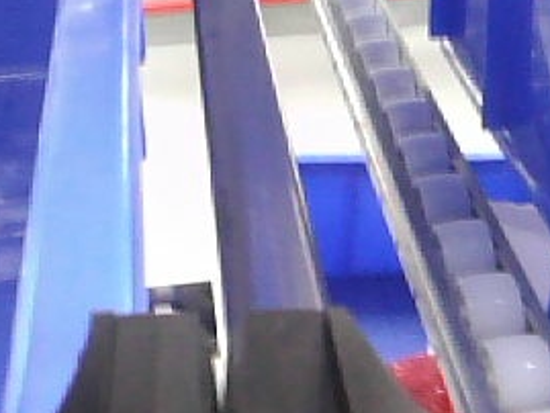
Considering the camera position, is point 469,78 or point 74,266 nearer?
point 74,266

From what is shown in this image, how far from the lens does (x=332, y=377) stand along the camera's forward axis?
10.1cm

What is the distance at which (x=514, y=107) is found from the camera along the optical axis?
1.572 feet

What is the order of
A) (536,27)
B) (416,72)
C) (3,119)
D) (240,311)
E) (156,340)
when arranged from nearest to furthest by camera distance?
(156,340) → (240,311) → (536,27) → (3,119) → (416,72)

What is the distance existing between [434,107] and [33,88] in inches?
8.71

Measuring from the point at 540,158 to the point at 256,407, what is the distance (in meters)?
0.387

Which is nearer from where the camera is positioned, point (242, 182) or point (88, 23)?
point (88, 23)

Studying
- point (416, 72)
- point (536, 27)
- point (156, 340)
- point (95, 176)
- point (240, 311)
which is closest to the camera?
point (156, 340)

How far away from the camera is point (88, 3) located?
0.251m

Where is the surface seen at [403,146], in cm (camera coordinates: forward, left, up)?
(52.2, -6.6, 3.1)

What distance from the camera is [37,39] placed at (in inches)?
22.16

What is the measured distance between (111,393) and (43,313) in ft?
0.218

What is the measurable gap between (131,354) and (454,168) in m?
0.421

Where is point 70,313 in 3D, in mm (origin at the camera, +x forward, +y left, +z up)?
(158, 32, -17)

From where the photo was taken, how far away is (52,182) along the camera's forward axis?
0.186 meters

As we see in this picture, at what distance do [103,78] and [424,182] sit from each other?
0.297 m

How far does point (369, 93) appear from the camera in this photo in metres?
0.583

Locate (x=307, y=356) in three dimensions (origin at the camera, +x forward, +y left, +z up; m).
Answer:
(0.103, -0.003, -0.015)

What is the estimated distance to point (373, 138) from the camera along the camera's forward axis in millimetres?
555

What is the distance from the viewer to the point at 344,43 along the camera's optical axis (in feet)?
2.092

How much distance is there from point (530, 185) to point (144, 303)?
12.92 inches

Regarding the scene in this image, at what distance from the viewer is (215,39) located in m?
0.569

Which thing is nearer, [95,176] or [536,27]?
[95,176]
